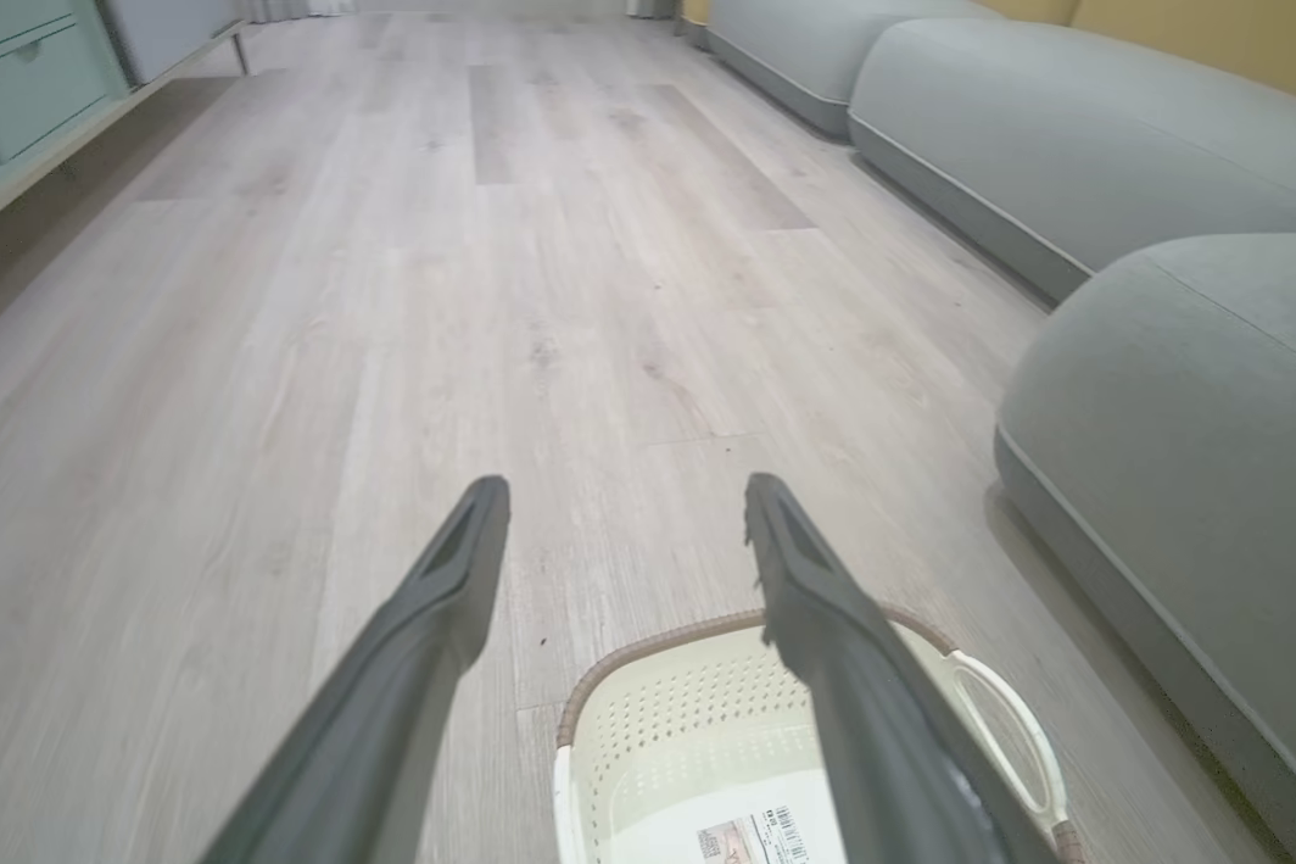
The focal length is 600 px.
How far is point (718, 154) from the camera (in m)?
1.696
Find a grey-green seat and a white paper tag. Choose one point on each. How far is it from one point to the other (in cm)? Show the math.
Grey-green seat: at (1215, 440), depth ≈ 45.9 cm
White paper tag: at (754, 848), depth ≈ 46.4 cm
Difference across the image ≈ 49.2 cm
Depth difference = 46.4 − 45.9 = 0.5 cm
Straight-line distance = √(difference across the image² + depth difference²) = √(49.2² + 0.5²) = 49.2 cm
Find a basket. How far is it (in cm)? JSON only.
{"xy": [690, 781], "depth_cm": 49.8}
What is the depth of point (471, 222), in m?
1.292
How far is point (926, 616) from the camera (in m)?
0.638
